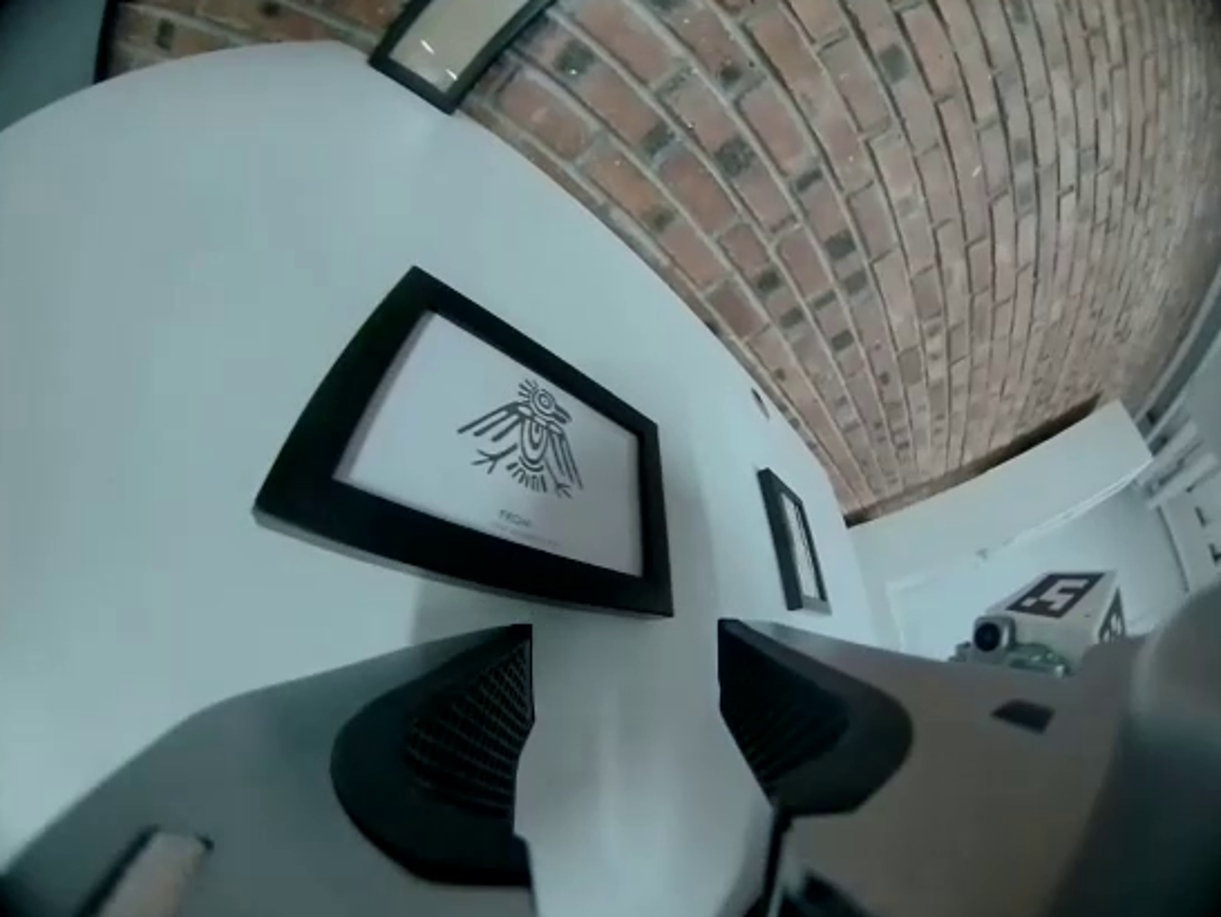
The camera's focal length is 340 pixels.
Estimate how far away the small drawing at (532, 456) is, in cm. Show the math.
True size ≈ 4.2 cm
Edge pixels: (499, 410), (561, 495)
Apparent size = √((561 - 499)² + (495 - 410)²) = 105 px
Distance from the camera = focal length × true size / apparent size = 340 × 4.2 / 105 = 13.6 cm
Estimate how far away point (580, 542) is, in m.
0.131
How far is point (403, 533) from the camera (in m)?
0.084
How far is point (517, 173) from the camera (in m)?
0.261
